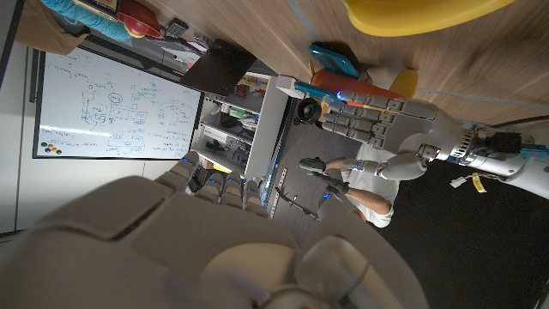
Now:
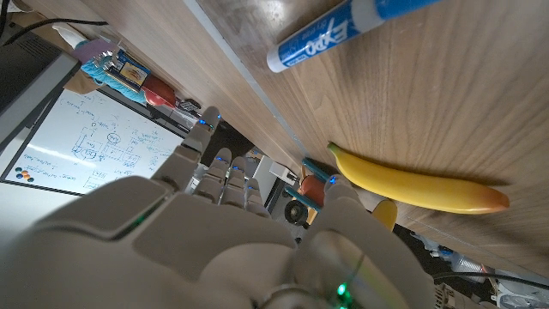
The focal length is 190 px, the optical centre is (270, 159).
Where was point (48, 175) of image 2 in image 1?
[71, 145]
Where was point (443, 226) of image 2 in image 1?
[469, 82]
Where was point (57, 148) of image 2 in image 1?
[67, 117]
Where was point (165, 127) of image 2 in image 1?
[160, 76]
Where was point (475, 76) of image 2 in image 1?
out of view
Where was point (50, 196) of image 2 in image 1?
[81, 164]
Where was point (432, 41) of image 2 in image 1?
out of view
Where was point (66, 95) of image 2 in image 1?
[51, 59]
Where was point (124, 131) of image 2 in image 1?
[123, 89]
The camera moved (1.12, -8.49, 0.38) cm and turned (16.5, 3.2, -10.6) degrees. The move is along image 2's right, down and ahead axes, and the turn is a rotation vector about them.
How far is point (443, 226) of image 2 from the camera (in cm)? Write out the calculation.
Same point in image 1: (469, 82)
Lens distortion: small, but non-square pixels can throw off triangulation
Depth ≈ 40.3 cm
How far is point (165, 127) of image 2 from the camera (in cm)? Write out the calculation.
Same point in image 1: (160, 76)
Lens distortion: small, but non-square pixels can throw off triangulation
Depth ≈ 184.5 cm
